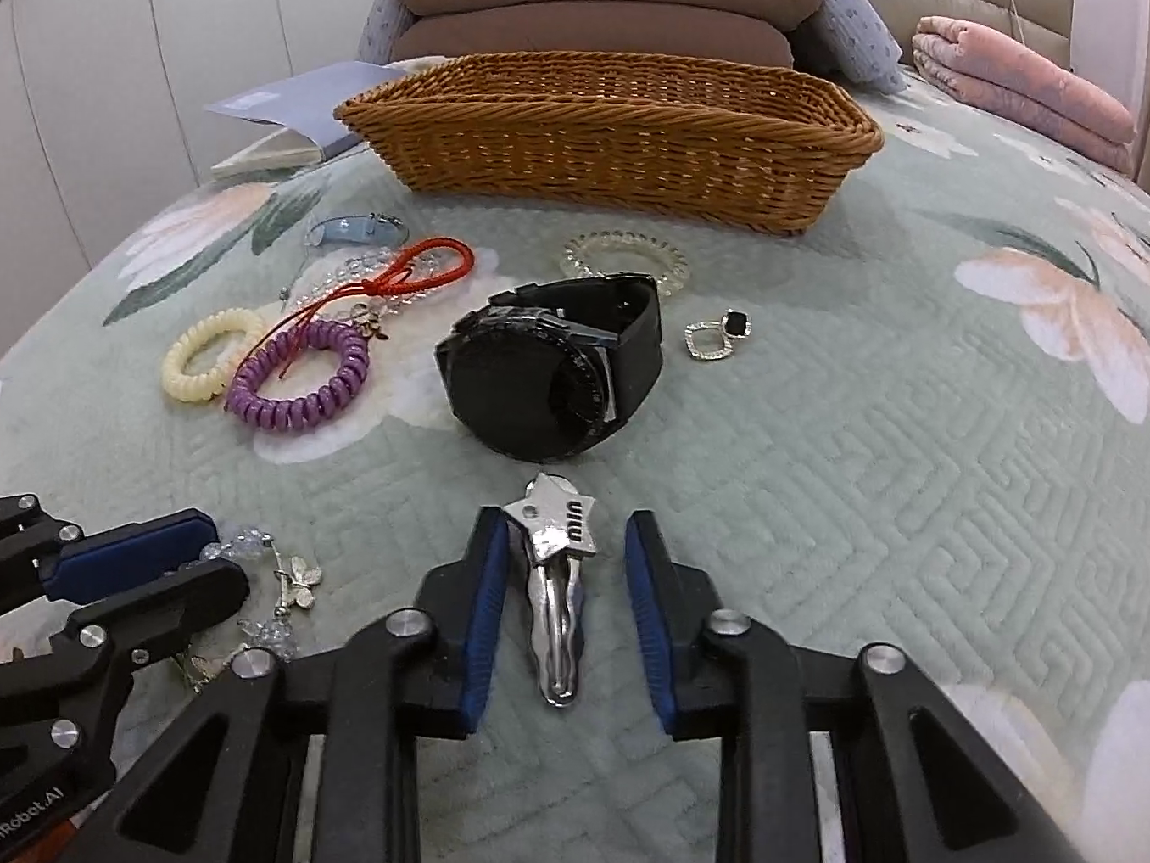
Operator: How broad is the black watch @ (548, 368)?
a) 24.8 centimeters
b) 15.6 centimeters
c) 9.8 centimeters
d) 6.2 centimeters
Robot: d)
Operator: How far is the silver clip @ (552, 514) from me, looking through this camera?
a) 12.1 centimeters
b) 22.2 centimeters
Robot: a)
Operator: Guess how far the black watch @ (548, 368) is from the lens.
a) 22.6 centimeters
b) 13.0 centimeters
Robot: b)
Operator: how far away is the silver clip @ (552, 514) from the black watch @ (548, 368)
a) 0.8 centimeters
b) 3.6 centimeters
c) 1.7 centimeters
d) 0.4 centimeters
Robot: b)
